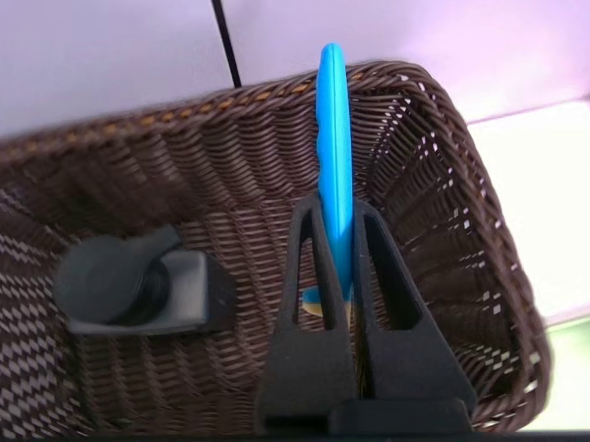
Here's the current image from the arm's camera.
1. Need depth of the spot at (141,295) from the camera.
About 0.143 meters
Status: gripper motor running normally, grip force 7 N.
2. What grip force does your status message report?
7 N
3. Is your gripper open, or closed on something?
Closed on an object
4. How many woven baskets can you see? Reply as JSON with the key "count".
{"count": 1}
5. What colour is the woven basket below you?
The woven basket is dark brown.
